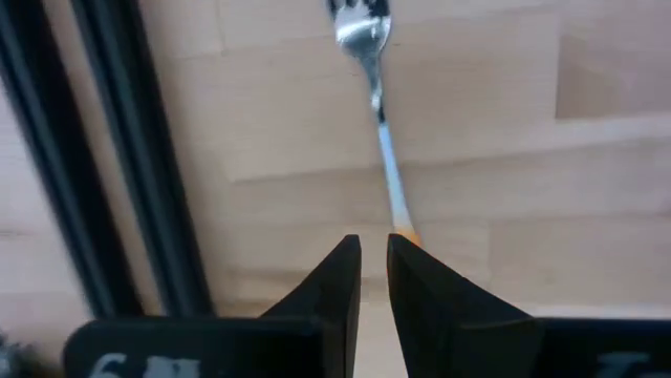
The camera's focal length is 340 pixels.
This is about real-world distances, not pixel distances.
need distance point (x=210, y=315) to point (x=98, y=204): 9 centimetres
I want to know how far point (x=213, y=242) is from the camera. 20 centimetres
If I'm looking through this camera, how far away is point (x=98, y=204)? 19 centimetres
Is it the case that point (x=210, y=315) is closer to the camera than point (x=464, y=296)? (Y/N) N
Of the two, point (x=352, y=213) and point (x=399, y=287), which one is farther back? point (x=352, y=213)
